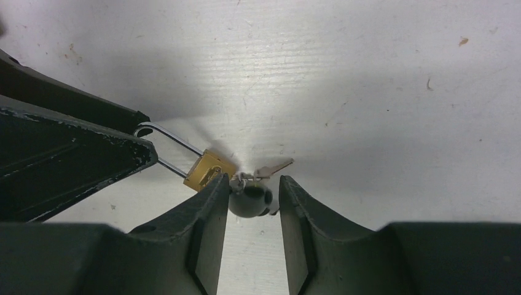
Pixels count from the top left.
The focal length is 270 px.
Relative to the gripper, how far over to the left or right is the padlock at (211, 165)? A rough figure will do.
Left: 3cm
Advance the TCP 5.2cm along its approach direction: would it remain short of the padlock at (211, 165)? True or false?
False
